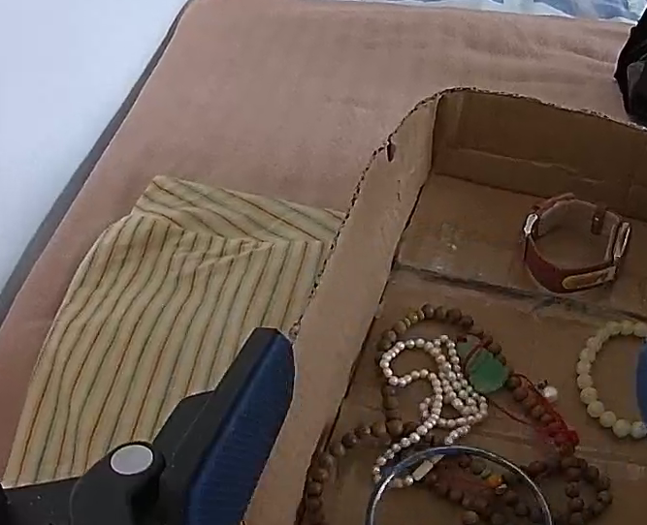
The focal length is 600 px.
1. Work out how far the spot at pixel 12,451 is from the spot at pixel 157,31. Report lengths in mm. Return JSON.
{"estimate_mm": 362}
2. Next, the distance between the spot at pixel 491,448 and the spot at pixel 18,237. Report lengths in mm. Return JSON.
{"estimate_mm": 297}
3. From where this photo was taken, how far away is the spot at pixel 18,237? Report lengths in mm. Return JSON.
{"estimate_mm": 344}
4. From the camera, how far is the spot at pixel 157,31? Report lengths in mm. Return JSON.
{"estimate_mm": 475}
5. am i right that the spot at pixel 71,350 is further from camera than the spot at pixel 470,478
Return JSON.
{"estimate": true}
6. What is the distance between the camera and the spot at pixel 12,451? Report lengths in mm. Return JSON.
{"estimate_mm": 251}
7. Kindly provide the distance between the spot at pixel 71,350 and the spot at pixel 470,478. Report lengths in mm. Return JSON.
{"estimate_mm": 198}
